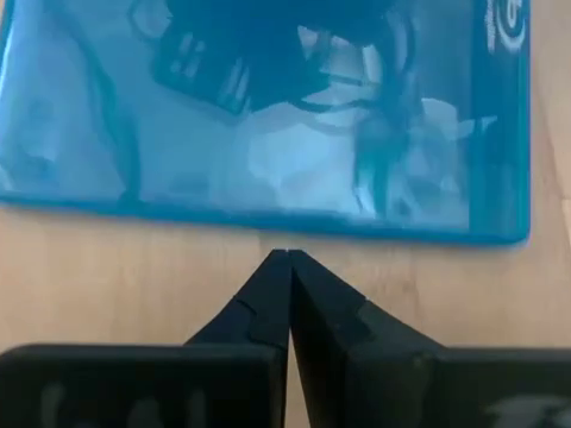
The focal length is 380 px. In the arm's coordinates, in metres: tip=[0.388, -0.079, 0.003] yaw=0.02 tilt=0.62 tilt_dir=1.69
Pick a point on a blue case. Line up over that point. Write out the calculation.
Blue case: at (317, 117)
Going straight down, the gripper lands at: (284, 280)
Error right in the image ≈ 0.013 m
Error up in the image ≈ 0.055 m
Image right, in the arm's axes = (cos(yaw), sin(yaw)) = (cos(0.02), sin(0.02)) = (1.000, 0.020)
Image up, in the arm's axes = (-sin(yaw), cos(yaw)) = (-0.020, 1.000)
Move = error right × image right + error up × image up = 0.013 × (1.000, 0.020) + 0.055 × (-0.020, 1.000) = (0.012, 0.055) m
Goal = tip + move = (0.388, -0.079) + (0.012, 0.055) = (0.400, -0.024) m
Length of the move = √(0.012² + 0.055²) = 0.056 m
Lined up already (within 0.02 m)? 0.056 ≥ 0.02, so no
